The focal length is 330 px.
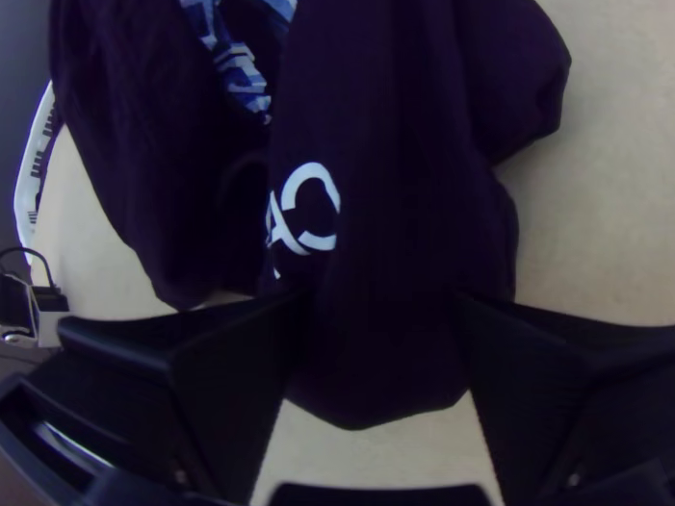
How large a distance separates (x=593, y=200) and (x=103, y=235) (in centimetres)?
42.3

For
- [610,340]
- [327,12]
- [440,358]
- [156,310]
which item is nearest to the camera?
[610,340]

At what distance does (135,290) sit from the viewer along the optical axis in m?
0.264

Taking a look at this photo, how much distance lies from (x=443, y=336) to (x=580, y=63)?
0.564ft

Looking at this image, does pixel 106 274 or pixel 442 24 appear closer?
pixel 442 24

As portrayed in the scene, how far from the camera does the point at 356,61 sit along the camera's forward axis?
85 millimetres

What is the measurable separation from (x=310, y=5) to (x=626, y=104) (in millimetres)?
175

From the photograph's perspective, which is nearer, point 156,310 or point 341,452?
point 341,452

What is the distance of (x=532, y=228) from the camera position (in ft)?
0.468

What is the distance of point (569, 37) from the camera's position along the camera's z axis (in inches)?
5.09

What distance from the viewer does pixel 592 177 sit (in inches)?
5.07

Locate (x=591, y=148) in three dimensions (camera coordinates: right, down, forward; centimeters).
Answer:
(13.2, -5.2, 12.9)

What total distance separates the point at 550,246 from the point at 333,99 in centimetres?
12.5

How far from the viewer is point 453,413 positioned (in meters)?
0.155

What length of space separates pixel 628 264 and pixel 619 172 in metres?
0.049

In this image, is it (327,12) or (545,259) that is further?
(545,259)

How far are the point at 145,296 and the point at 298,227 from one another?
0.743ft

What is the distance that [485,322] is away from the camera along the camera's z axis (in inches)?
2.89

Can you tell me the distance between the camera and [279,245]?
103mm

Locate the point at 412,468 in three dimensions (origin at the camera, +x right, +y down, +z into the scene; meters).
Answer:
(0.039, 0.129, 0.162)

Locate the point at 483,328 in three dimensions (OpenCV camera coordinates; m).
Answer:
(0.036, 0.020, 0.075)

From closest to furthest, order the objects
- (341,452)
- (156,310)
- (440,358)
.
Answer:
1. (440,358)
2. (341,452)
3. (156,310)

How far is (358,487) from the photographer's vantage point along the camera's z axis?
17.5cm
